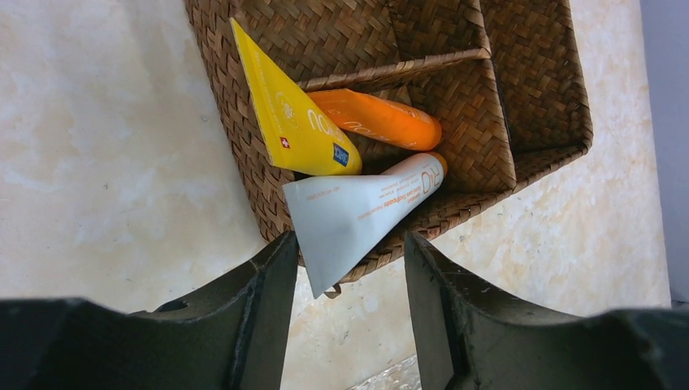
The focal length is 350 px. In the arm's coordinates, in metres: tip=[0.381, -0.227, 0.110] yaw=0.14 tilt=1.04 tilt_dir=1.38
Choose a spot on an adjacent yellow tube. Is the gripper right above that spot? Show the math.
Adjacent yellow tube: pixel (292, 114)
Going straight down, the gripper lands at: (349, 240)
Error right in the image ~ -0.033 m
Error up in the image ~ 0.045 m
Image right, in the arm's axes = (cos(yaw), sin(yaw)) = (cos(0.14), sin(0.14)) = (0.990, 0.140)
Image up, in the arm's axes = (-sin(yaw), cos(yaw)) = (-0.140, 0.990)
Move = error right * image right + error up * image up = -0.033 * (0.990, 0.140) + 0.045 * (-0.140, 0.990) = (-0.039, 0.040) m
New position = tip + move = (0.381, -0.227) + (-0.039, 0.040) = (0.342, -0.187) m
Length of the move = sqrt((-0.039)**2 + 0.040**2) = 0.056 m
Lined up (within 0.02 m)? 0.056 >= 0.02, so no
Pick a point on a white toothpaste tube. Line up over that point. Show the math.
White toothpaste tube: pixel (357, 211)
Going straight down, the gripper lands at: (349, 240)
Error right in the image ~ 0.006 m
Error up in the image ~ 0.013 m
Image right, in the arm's axes = (cos(yaw), sin(yaw)) = (cos(0.14), sin(0.14)) = (0.990, 0.140)
Image up, in the arm's axes = (-sin(yaw), cos(yaw)) = (-0.140, 0.990)
Move = error right * image right + error up * image up = 0.006 * (0.990, 0.140) + 0.013 * (-0.140, 0.990) = (0.004, 0.014) m
New position = tip + move = (0.381, -0.227) + (0.004, 0.014) = (0.385, -0.213) m
Length of the move = sqrt(0.004**2 + 0.014**2) = 0.015 m
Lined up before the move (within 0.02 m)? 0.015 < 0.02, so yes
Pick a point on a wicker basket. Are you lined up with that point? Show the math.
Wicker basket: pixel (244, 171)
Going straight down, the gripper lands at: (349, 240)
Error right in the image ~ -0.029 m
Error up in the image ~ 0.038 m
Image right, in the arm's axes = (cos(yaw), sin(yaw)) = (cos(0.14), sin(0.14)) = (0.990, 0.140)
Image up, in the arm's axes = (-sin(yaw), cos(yaw)) = (-0.140, 0.990)
Move = error right * image right + error up * image up = -0.029 * (0.990, 0.140) + 0.038 * (-0.140, 0.990) = (-0.034, 0.034) m
New position = tip + move = (0.381, -0.227) + (-0.034, 0.034) = (0.347, -0.193) m
Length of the move = sqrt((-0.034)**2 + 0.034**2) = 0.048 m
Lined up (within 0.02 m)? 0.048 >= 0.02, so no
